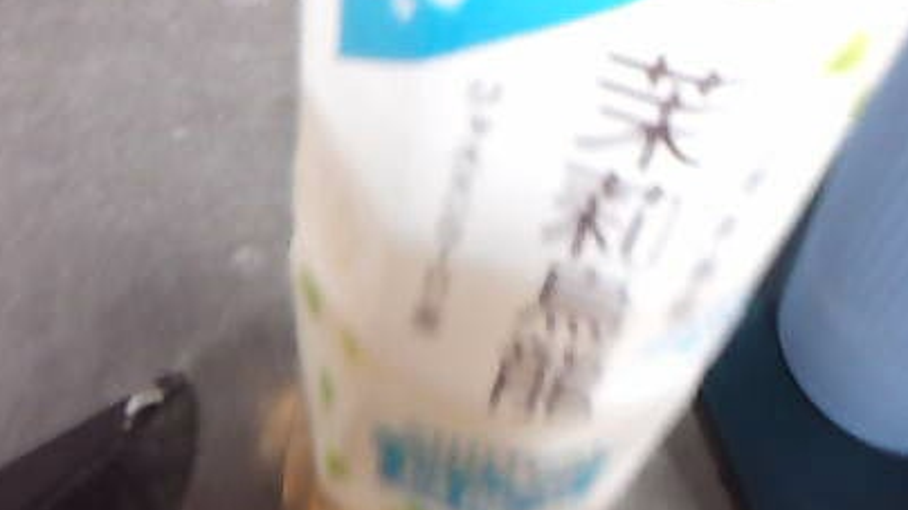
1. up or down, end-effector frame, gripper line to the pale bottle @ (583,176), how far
Up by 36 millimetres
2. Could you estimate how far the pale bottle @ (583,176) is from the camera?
Roughly 94 millimetres
